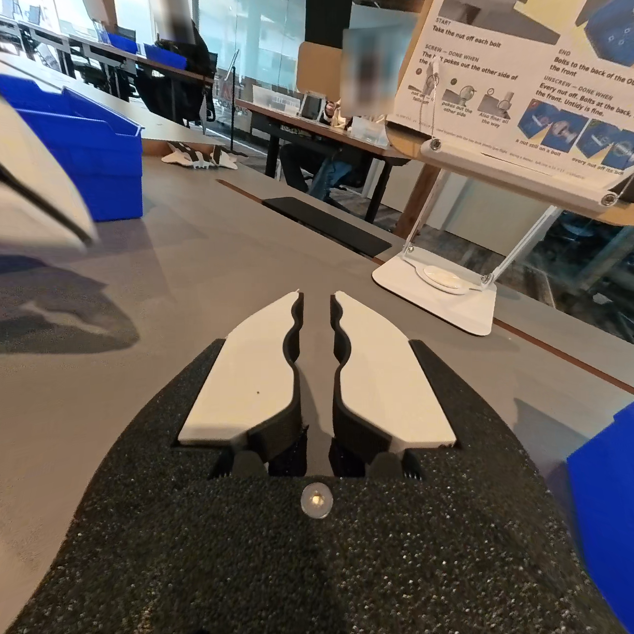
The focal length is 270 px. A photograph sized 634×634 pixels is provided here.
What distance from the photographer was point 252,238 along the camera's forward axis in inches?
15.14

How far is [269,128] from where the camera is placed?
186.8 cm

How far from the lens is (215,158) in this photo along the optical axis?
0.607 metres

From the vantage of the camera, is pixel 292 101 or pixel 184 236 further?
pixel 292 101

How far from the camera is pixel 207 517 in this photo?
4.6 cm

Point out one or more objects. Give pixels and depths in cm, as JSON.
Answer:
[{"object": "blue bins", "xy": [86, 144], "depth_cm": 25.5}, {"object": "white stand", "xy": [446, 298], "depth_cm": 38.0}]

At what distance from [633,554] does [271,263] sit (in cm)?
35.6

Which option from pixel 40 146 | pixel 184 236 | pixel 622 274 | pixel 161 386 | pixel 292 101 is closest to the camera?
pixel 40 146

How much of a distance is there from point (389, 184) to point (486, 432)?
13.655 ft

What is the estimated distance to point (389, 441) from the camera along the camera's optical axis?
0.204 feet

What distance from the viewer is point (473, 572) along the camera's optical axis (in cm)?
4.0

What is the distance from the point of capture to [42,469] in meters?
0.130

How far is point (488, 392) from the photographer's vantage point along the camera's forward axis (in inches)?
9.99

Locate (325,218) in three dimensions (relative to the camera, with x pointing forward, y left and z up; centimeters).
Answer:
(53.9, -1.6, 20.0)

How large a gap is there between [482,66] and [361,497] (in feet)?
1.428

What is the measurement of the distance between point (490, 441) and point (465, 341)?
283 millimetres

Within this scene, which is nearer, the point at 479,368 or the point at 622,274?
the point at 479,368

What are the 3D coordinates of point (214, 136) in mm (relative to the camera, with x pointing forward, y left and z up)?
(4633, 1780, 3149)
